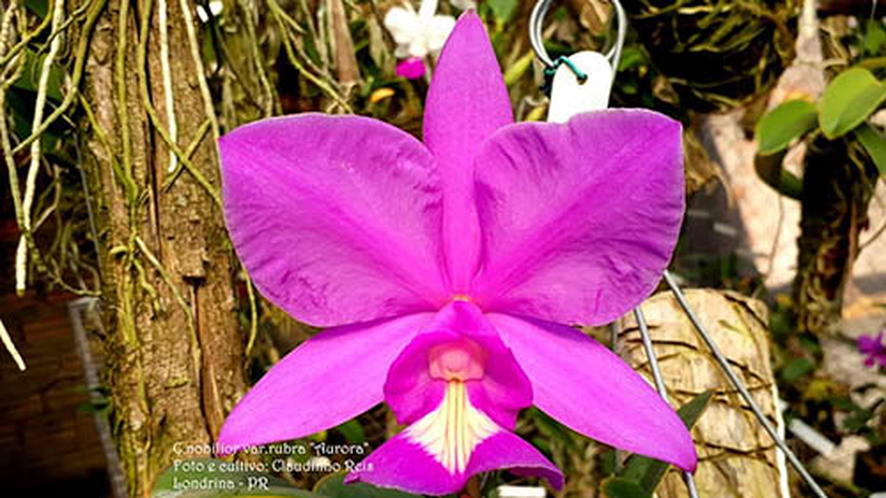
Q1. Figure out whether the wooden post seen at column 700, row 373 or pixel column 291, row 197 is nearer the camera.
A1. Pixel column 291, row 197.

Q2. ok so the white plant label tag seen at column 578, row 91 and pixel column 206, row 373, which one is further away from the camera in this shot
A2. Pixel column 206, row 373.

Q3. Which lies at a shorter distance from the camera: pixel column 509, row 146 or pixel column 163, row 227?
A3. Pixel column 509, row 146.

